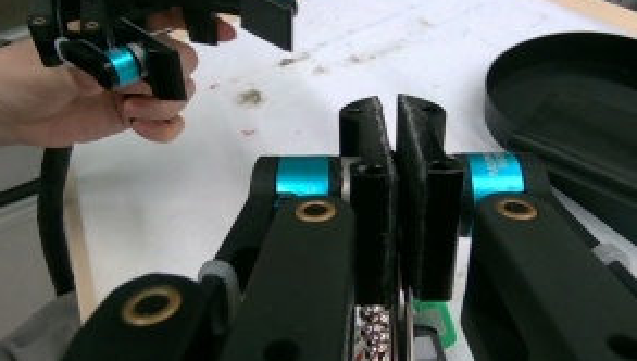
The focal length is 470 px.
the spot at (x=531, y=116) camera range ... 29.5 cm
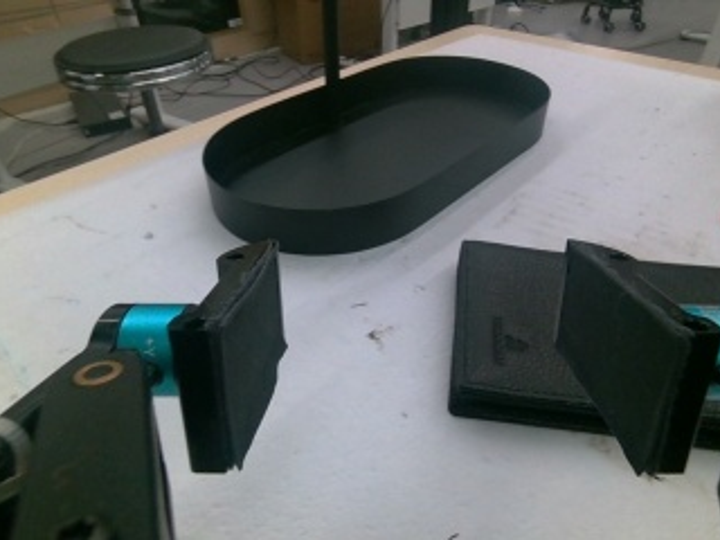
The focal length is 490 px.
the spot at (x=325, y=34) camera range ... 36.3 cm
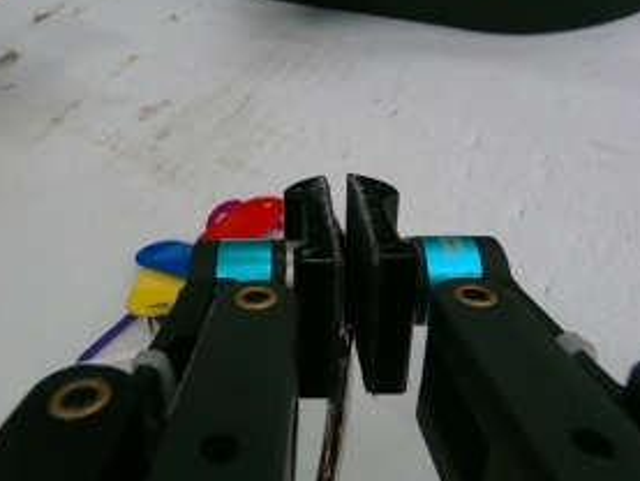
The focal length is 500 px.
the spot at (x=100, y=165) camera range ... 27.2 cm
